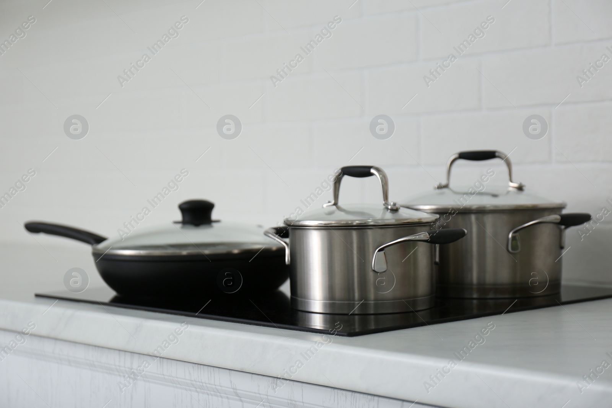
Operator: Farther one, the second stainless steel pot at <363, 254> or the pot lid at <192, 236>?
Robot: The pot lid is more distant.
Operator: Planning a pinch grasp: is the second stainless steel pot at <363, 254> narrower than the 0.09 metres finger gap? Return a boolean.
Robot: False
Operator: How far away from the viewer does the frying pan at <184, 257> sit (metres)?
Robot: The camera is 1.262 metres from the frying pan at <184, 257>.
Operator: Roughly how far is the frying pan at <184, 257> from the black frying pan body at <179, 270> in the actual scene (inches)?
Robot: Straight line: 0.8 inches.
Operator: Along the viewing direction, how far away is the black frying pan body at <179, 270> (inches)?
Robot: I'd estimate 49.8 inches.
